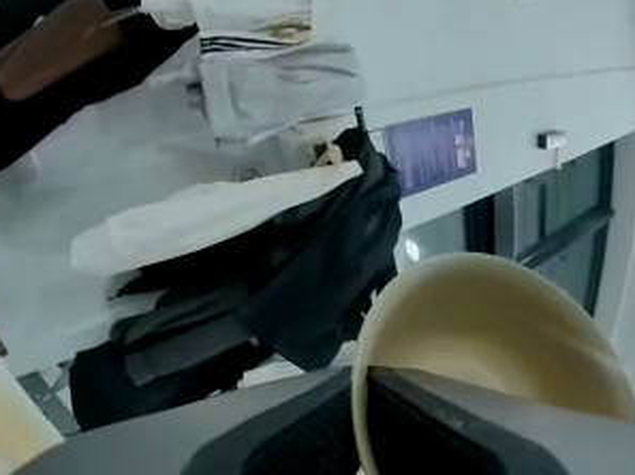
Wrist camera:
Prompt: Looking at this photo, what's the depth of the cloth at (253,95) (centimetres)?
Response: 64.9 cm

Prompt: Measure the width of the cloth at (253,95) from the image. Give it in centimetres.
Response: 17.8 cm

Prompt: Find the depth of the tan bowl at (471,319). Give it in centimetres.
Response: 13.3 cm

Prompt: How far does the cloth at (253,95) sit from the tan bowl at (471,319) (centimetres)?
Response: 65.6 cm

